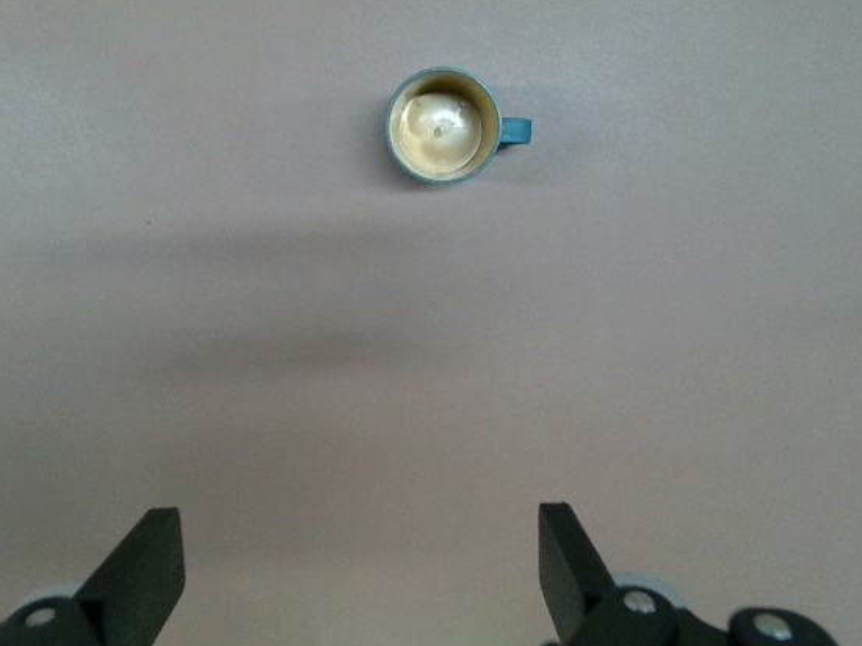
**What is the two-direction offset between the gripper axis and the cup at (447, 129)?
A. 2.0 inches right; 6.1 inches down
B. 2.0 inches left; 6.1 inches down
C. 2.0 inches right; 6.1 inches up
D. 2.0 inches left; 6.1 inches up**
C

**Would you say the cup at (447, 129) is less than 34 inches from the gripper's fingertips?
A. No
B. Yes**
B

